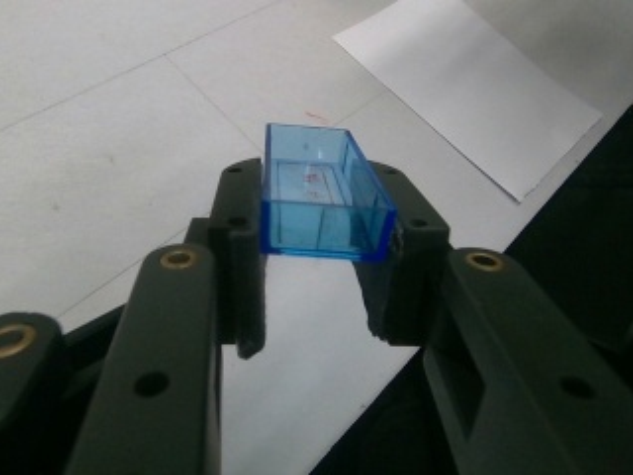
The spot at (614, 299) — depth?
Approximately 23.3 centimeters.
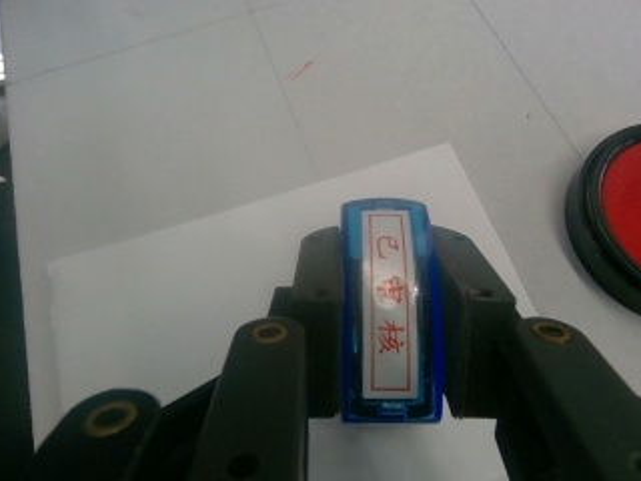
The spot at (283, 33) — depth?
Approximately 18.6 centimeters.
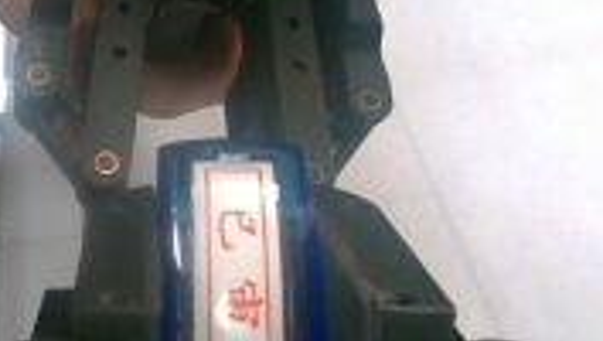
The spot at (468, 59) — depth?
Approximately 41.6 centimeters.
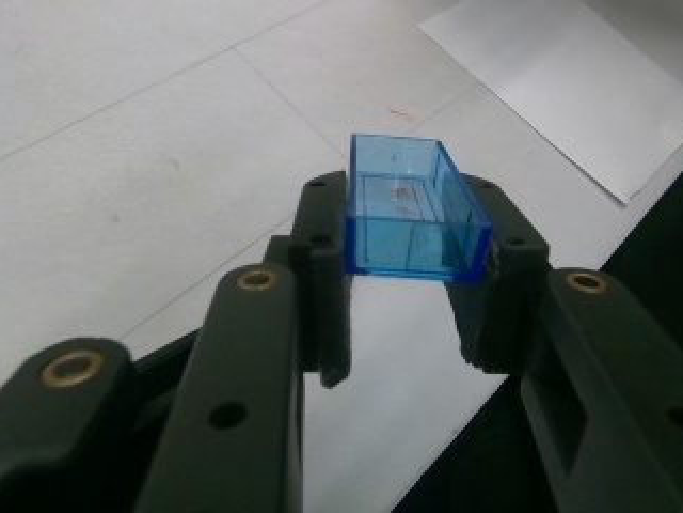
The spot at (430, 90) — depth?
Approximately 23.8 centimeters.
